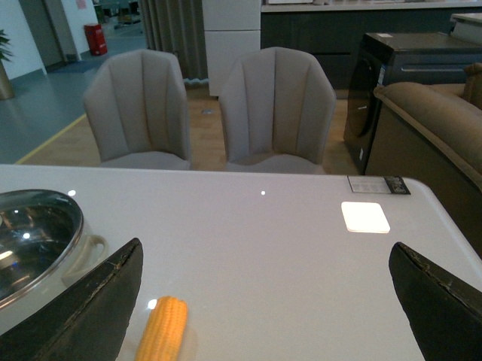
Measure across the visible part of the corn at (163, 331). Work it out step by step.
Real span ≈ 4.9 cm
Edges: (146, 326), (182, 338)
Apparent span = √((182 − 146)² + (338 − 326)²) = 38 px
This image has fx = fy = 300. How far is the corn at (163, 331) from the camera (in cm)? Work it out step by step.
Depth = focal length × real span / apparent span = 300 × 4.9 / 38 = 38.7 cm
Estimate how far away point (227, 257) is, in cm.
56.0
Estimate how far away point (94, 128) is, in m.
1.269
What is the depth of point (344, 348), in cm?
41.3
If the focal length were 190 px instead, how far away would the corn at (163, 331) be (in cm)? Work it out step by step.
Depth = focal length × real span / apparent span = 190 × 4.9 / 38 = 24.5 cm
